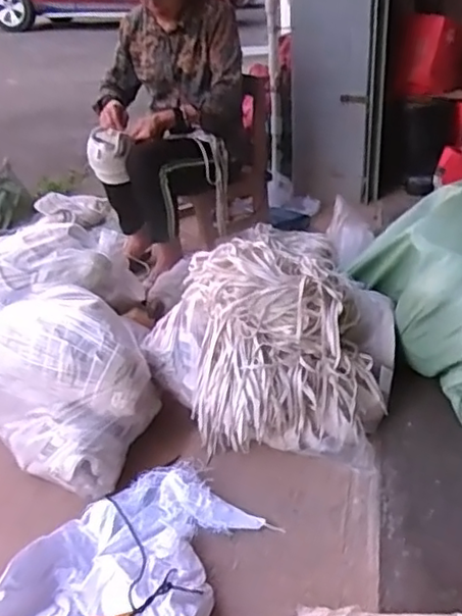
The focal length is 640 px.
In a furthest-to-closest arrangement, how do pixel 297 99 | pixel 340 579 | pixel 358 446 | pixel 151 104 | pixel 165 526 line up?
pixel 297 99, pixel 151 104, pixel 358 446, pixel 165 526, pixel 340 579

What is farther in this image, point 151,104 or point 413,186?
point 413,186

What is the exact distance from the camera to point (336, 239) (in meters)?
2.100

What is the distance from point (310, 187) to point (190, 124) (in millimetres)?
813

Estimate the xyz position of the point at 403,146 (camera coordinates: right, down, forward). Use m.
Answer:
(0.728, -0.680, 2.675)

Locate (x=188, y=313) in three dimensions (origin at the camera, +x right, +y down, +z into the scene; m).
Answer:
(-0.096, 0.014, 1.455)

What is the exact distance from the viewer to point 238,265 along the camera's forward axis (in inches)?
54.81

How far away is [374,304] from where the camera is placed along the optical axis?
4.967 feet

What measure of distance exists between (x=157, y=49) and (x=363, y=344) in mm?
1246

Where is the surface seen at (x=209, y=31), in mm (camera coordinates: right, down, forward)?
(-62, -845, 2006)

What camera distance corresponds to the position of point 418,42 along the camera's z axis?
8.582 ft

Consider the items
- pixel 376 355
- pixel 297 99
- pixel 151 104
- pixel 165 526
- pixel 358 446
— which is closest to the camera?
pixel 165 526

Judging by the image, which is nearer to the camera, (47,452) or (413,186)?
(47,452)

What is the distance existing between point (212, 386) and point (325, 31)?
1.676 metres

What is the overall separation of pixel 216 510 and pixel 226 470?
121 millimetres

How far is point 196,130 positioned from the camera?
79.51 inches

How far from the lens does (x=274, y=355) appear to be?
1.315 meters

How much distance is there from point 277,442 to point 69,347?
46.8 cm

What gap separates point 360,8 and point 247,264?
1.422 meters

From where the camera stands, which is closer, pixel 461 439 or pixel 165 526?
pixel 165 526

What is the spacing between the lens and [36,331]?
1.362 metres

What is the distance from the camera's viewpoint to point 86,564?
1114mm

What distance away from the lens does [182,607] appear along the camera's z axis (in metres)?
0.924
